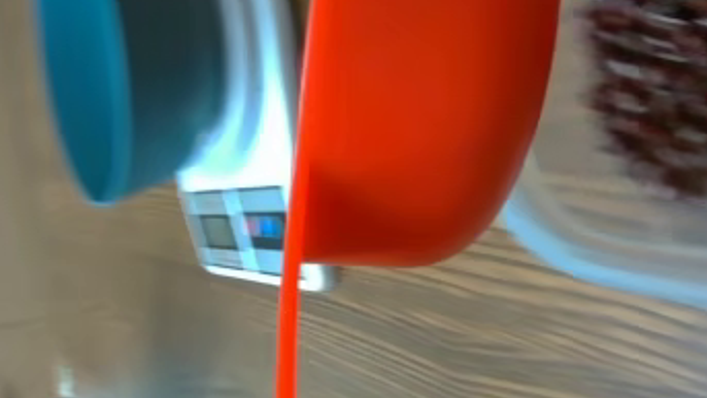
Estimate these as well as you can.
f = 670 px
sensor-to-spot at pixel (646, 314) distance - 23.0cm.
sensor-to-spot at pixel (66, 361) distance - 108.8cm.
sensor-to-spot at pixel (227, 308) distance - 50.7cm.
sensor-to-spot at pixel (260, 223) distance - 39.9cm.
sensor-to-spot at pixel (522, 246) distance - 26.8cm.
sensor-to-spot at pixel (411, 287) distance - 32.7cm.
lens-to-spot at pixel (155, 283) distance - 63.7cm.
